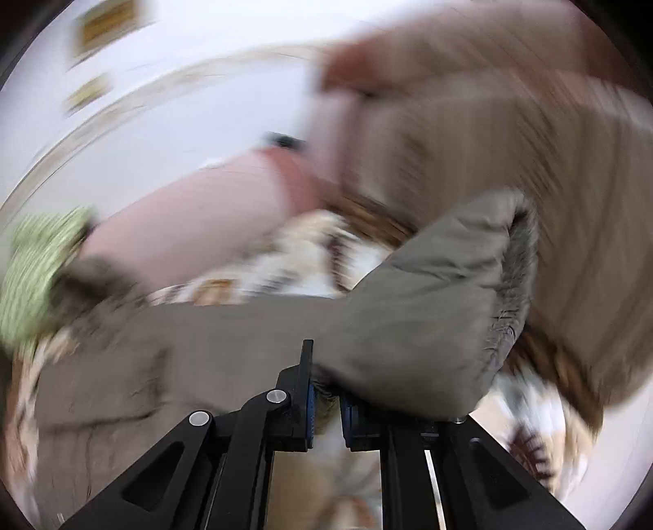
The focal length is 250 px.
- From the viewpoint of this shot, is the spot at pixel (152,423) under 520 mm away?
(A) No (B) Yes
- B
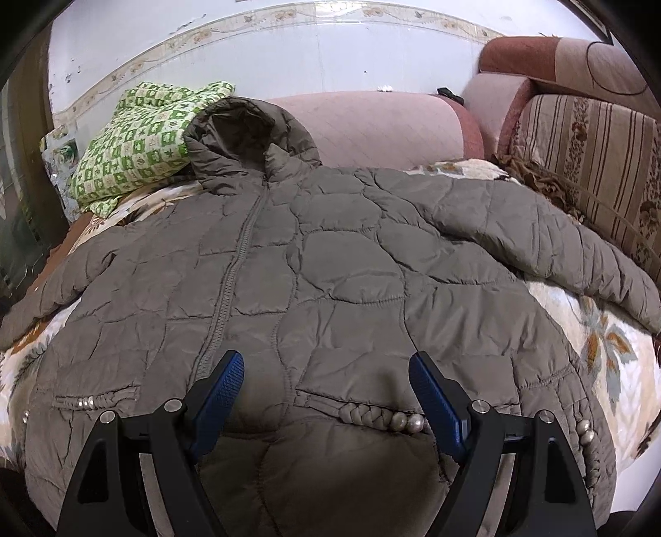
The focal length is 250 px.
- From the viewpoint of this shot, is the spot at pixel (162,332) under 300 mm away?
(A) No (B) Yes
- B
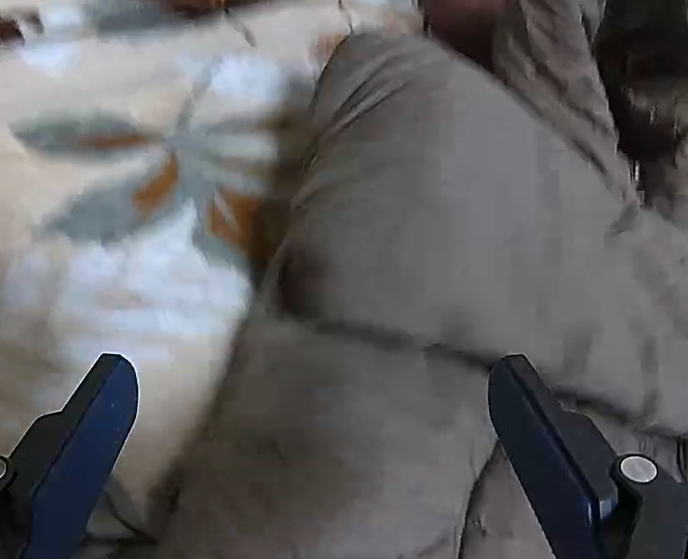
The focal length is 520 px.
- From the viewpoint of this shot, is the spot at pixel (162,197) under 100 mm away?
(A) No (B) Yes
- A
